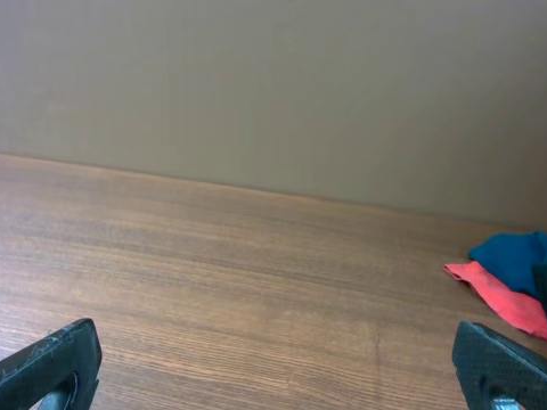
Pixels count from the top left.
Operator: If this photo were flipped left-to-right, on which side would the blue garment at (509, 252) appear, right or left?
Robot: left
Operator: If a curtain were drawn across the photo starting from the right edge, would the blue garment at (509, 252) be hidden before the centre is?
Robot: yes
